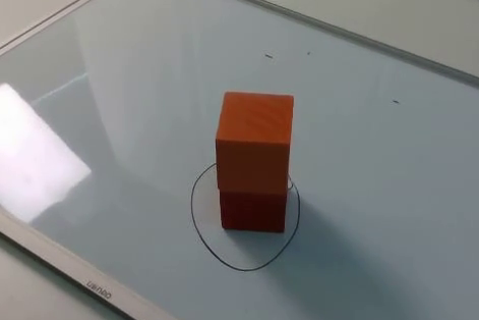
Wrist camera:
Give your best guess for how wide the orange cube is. 4.8 cm
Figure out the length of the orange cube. 6.7 cm
